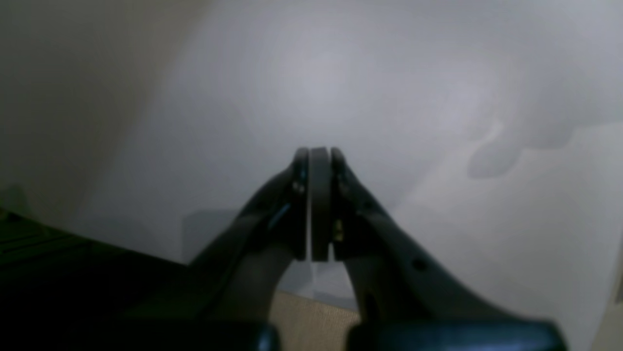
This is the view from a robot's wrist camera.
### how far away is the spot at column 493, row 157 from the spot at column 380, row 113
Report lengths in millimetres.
65 millimetres.

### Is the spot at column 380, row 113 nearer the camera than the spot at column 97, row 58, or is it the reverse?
The spot at column 380, row 113.

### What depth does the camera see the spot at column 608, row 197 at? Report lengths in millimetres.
133 millimetres.

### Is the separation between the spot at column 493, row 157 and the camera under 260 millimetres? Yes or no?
Yes.

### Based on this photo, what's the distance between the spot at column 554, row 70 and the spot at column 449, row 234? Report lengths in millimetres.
101 millimetres.

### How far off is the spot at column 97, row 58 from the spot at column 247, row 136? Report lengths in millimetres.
130 millimetres.

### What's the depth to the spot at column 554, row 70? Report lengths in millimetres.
136 millimetres.

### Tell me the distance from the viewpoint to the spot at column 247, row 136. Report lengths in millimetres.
169 millimetres.

